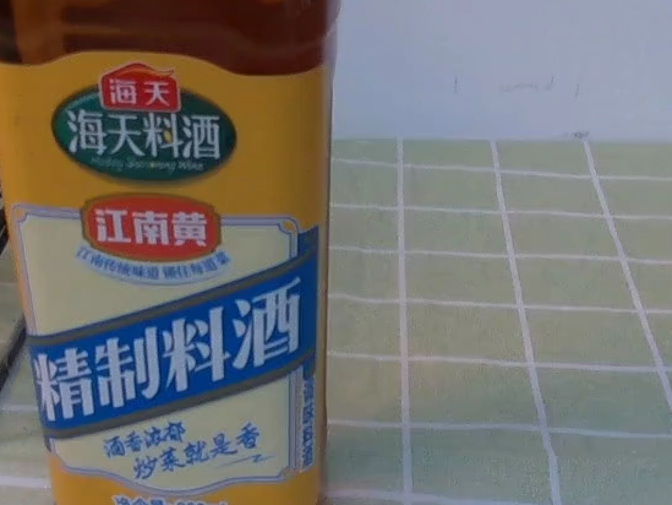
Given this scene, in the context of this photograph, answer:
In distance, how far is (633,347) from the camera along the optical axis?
0.449 meters

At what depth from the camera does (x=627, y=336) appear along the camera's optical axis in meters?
0.454

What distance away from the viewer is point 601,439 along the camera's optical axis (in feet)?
1.302

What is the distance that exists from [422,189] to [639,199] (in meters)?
0.108

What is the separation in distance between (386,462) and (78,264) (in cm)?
16.3

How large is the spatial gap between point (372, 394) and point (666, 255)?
17.5 centimetres

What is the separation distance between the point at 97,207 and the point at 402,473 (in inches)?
6.82

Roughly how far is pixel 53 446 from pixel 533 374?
0.680 feet

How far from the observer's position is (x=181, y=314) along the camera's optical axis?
0.262 meters

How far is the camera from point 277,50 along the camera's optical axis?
0.226 meters

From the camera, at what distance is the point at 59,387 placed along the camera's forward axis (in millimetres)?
276

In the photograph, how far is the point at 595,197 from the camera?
559mm

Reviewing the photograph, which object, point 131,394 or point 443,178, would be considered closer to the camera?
point 131,394

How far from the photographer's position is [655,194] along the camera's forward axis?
567mm

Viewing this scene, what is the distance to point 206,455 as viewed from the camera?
28.6 centimetres

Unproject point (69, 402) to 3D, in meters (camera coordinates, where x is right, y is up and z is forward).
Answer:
(-0.068, -0.038, 0.278)

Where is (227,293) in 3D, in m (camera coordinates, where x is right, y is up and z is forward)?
(-0.026, -0.010, 0.259)

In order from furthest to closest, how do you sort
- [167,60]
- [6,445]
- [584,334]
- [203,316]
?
[584,334]
[6,445]
[203,316]
[167,60]

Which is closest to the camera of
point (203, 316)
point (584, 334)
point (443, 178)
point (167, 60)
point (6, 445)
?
point (167, 60)

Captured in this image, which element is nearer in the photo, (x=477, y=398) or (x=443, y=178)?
(x=477, y=398)

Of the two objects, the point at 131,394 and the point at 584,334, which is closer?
the point at 131,394

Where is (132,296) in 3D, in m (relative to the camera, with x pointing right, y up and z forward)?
(-0.048, -0.010, 0.260)

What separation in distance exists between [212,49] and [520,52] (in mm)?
389
